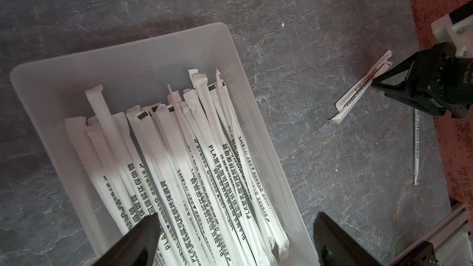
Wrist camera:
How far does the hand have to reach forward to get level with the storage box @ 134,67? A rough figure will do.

5 inches

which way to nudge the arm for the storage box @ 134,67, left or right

left

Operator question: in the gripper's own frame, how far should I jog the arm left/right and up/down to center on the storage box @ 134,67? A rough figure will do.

left: 4 inches, then up: 2 inches

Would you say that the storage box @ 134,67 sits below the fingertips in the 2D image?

no

